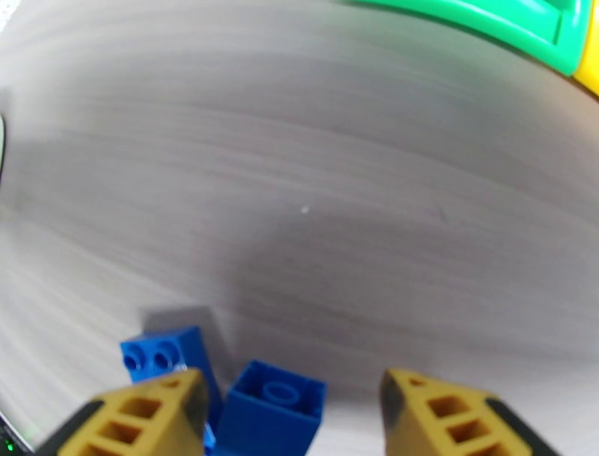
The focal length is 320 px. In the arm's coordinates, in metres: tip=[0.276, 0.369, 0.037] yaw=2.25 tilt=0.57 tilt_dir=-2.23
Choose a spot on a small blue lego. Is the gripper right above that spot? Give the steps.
Small blue lego: pixel (271, 417)
Where the gripper would land: (311, 359)
Offset right in the picture ≈ -0.009 m
Offset up in the picture ≈ -0.011 m
Picture right, in the arm's axes = (cos(yaw), sin(yaw)) = (cos(2.25), sin(2.25)) = (-0.628, 0.778)
Picture up, in the arm's axes = (-sin(yaw), cos(yaw)) = (-0.778, -0.628)
Move = offset right × picture right + offset up × picture up = -0.009 × (-0.628, 0.778) + (-0.011) × (-0.778, -0.628) = (0.014, 0.000) m
Target = tip + move = (0.276, 0.369) + (0.014, 0.000) = (0.290, 0.369) m
Distance to move = √(0.014² + 0.000²) = 0.014 m
Lined up (within 0.02 m)? 0.014 < 0.02, so yes
